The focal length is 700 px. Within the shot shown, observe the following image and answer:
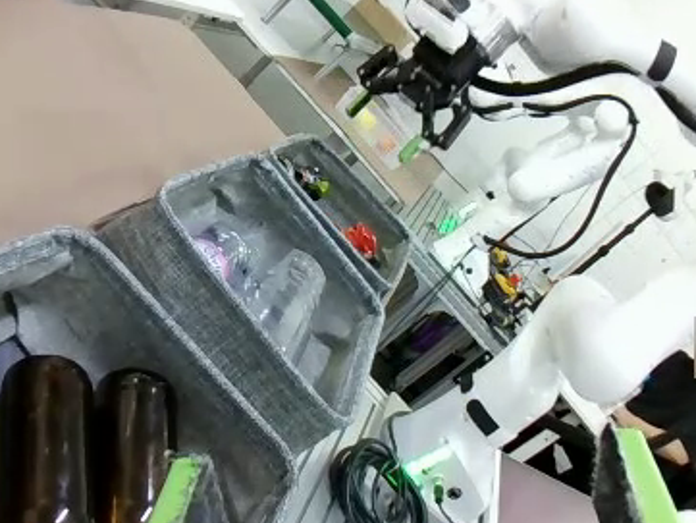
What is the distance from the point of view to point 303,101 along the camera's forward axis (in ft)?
5.75

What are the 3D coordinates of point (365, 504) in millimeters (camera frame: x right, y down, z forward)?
(25, 308, 853)

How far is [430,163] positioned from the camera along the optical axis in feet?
8.24

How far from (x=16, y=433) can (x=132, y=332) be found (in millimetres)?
106

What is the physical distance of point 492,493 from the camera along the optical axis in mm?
1031

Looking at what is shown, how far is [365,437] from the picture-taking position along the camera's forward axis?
99.8 cm

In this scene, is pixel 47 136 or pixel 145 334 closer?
pixel 145 334

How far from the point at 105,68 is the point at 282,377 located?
536 mm

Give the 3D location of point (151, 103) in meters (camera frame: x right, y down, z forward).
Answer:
(-0.247, -0.201, 0.845)

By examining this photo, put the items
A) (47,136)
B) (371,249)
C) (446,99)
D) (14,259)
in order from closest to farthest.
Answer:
(14,259)
(47,136)
(446,99)
(371,249)

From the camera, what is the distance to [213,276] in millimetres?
457

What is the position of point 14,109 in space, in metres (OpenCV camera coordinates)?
(-0.312, -0.146, 0.596)

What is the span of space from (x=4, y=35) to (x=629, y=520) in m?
0.74

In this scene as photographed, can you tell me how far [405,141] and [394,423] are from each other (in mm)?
1395

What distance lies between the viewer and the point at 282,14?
2090 mm

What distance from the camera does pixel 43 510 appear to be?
31.3 centimetres

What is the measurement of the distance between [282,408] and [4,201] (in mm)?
272

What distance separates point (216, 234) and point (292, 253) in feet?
0.27

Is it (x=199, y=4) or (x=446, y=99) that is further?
(x=199, y=4)

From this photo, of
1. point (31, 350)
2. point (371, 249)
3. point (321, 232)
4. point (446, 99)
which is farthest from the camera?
point (371, 249)

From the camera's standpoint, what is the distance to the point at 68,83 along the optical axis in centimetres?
70.8

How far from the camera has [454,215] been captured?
223.3 centimetres

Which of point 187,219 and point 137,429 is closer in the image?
point 137,429
